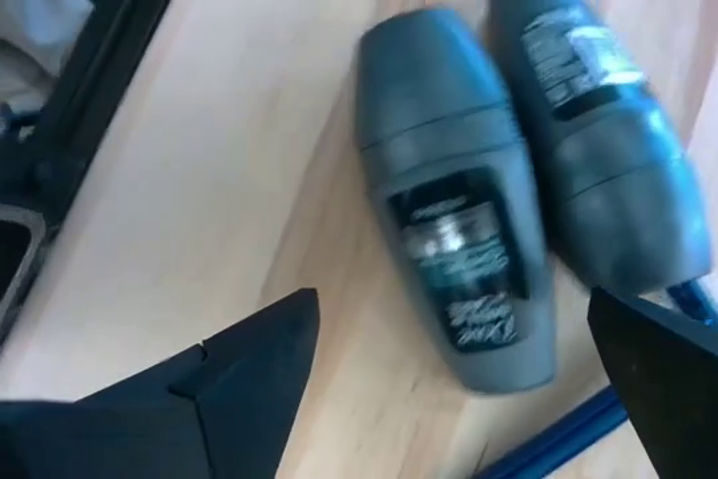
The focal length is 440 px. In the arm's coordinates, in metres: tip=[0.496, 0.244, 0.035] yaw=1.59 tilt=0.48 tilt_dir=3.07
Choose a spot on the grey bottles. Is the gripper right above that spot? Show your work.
Grey bottles: pixel (458, 253)
Going straight down, the gripper lands at: (460, 310)
Offset right in the image ≈ -0.001 m
Offset up in the image ≈ 0.015 m
Image right, in the arm's axes = (cos(yaw), sin(yaw)) = (cos(1.59), sin(1.59)) = (-0.019, 1.000)
Image up, in the arm's axes = (-sin(yaw), cos(yaw)) = (-1.000, -0.019)
Move = offset right · image right + offset up · image up = -0.001 · (-0.019, 1.000) + 0.015 · (-1.000, -0.019) = (-0.015, -0.001) m
Goal = tip + move = (0.496, 0.244) + (-0.015, -0.001) = (0.481, 0.243) m
Distance to move = √((-0.015)² + (-0.001)²) = 0.015 m
Lined up (within 0.02 m)? 0.015 < 0.02, so yes
